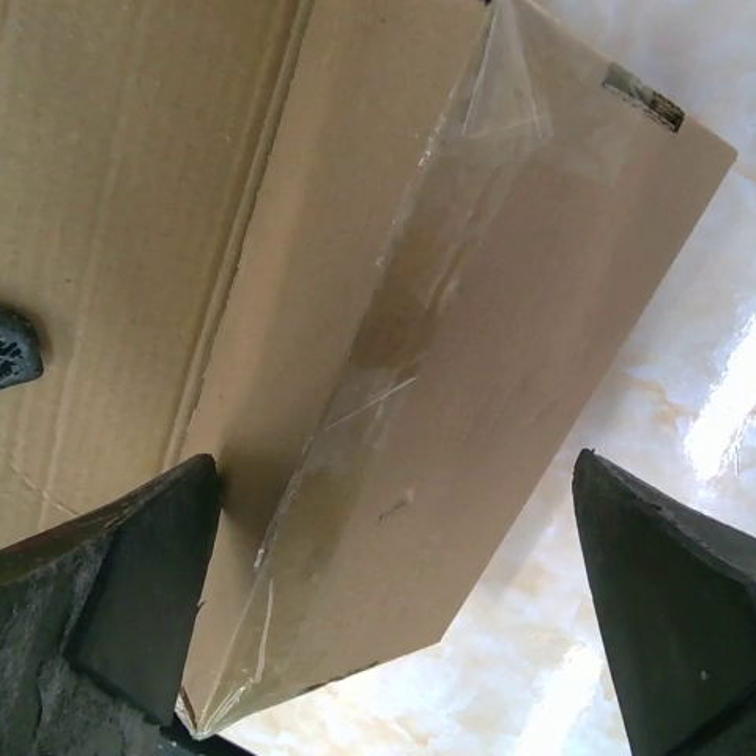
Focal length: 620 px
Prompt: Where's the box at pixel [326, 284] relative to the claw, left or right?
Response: left

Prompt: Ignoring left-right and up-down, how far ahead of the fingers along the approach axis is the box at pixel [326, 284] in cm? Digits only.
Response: 0.9

